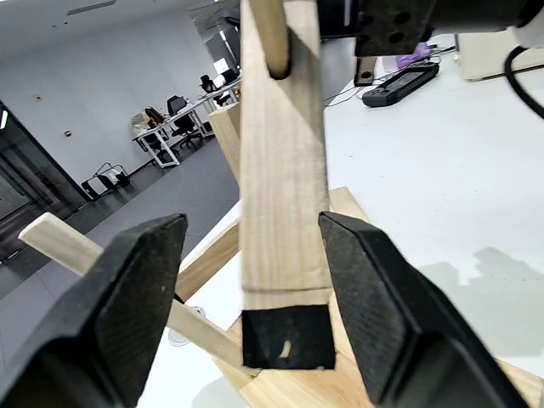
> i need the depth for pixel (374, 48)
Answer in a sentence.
The camera sees pixel (374, 48) at a depth of 14.5 cm.
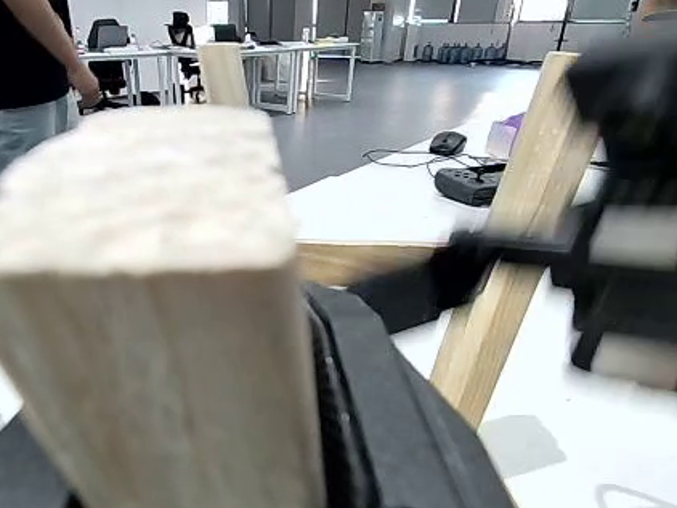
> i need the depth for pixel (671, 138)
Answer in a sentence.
The camera sees pixel (671, 138) at a depth of 16.4 cm.
